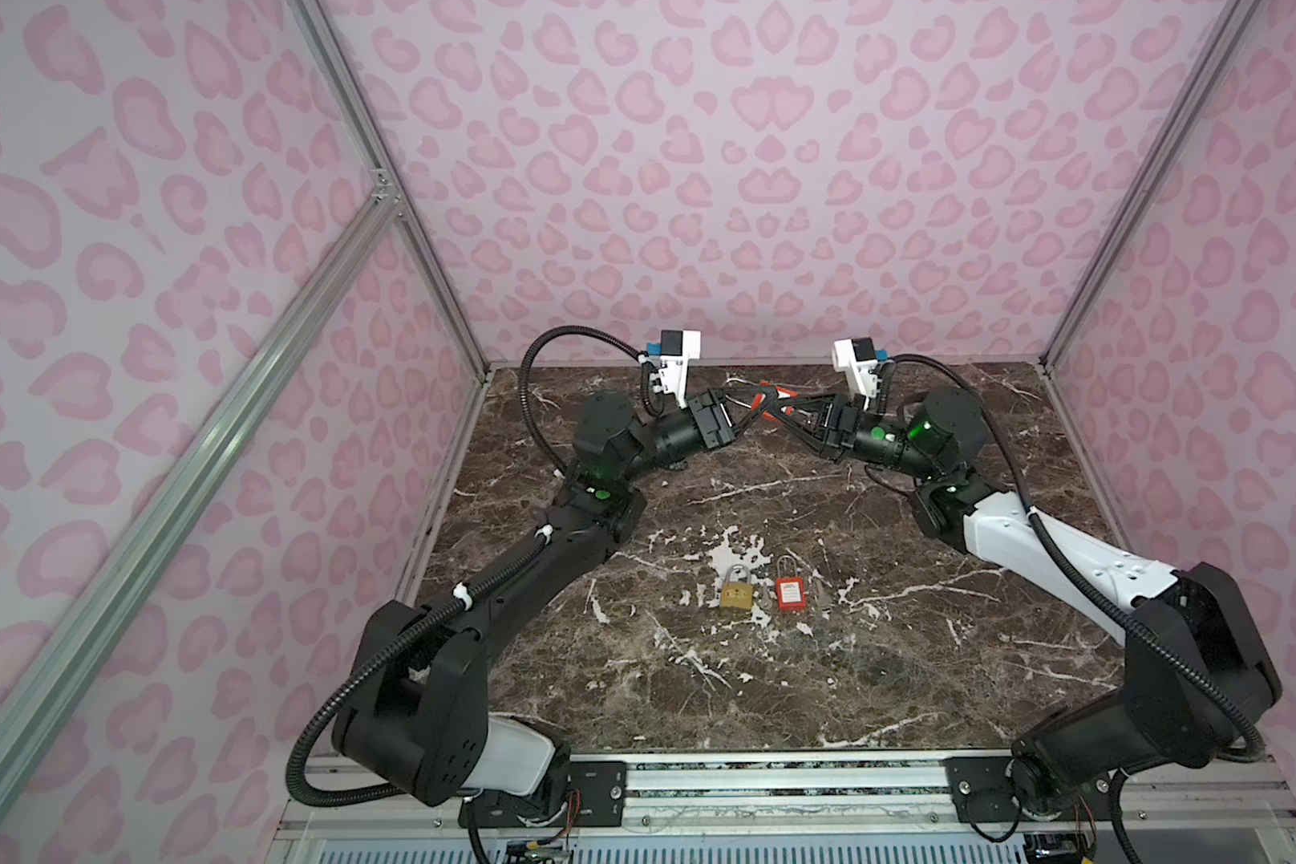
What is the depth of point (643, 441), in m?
0.599
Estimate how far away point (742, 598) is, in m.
0.902
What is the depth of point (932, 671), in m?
0.847
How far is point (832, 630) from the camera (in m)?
0.882
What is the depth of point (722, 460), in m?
1.080
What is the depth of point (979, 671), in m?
0.846
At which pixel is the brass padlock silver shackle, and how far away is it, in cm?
(736, 594), 90.2 cm
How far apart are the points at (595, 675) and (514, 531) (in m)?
0.281
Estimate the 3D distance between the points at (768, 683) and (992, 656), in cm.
32.3
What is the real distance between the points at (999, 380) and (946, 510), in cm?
66.8
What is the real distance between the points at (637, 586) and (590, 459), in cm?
40.5
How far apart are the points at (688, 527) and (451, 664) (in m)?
0.583
